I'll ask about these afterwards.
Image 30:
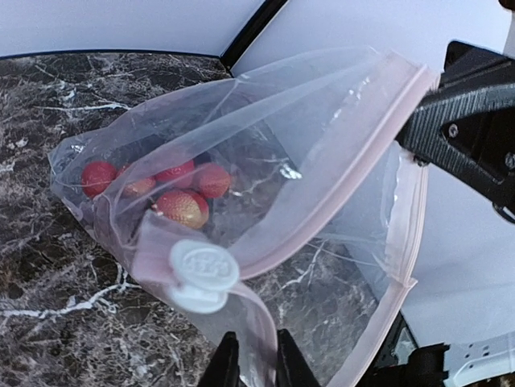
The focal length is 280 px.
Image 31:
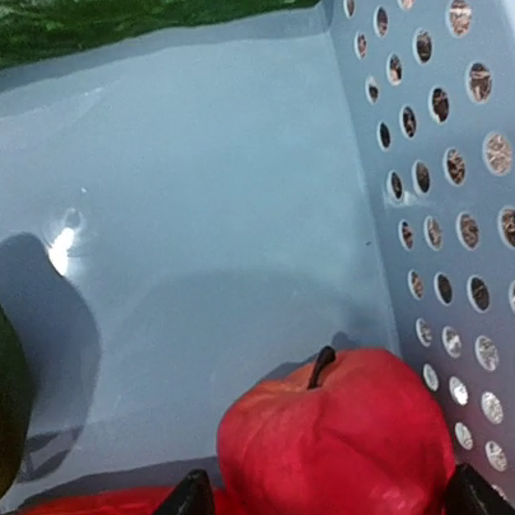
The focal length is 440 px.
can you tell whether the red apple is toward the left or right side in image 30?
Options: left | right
left

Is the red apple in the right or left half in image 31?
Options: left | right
right

